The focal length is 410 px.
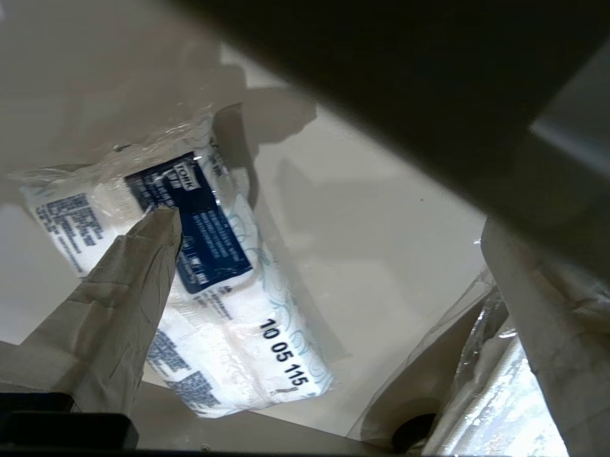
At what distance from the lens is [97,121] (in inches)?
7.47

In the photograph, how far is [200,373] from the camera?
0.209 meters

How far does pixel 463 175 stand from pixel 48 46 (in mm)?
208

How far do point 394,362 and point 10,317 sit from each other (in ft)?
0.840

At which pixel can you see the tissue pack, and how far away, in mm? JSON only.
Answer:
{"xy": [242, 305], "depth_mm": 197}

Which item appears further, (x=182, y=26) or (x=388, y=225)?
(x=388, y=225)

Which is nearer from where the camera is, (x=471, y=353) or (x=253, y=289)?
(x=253, y=289)

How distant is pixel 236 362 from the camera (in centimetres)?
21.1

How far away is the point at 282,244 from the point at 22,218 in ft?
0.455

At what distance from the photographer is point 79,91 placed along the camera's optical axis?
181mm

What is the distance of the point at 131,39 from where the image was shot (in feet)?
0.561

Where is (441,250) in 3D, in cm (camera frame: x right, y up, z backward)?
(8.3, -1.4, -25.6)

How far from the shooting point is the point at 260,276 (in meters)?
0.196

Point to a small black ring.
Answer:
(413, 431)

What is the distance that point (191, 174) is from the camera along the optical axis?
17.1 cm

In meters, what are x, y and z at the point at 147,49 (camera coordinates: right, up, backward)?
(-0.067, 0.076, -0.175)

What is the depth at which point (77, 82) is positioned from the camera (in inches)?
7.03

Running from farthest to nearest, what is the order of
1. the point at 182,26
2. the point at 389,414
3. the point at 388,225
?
the point at 389,414
the point at 388,225
the point at 182,26

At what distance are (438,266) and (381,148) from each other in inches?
3.62
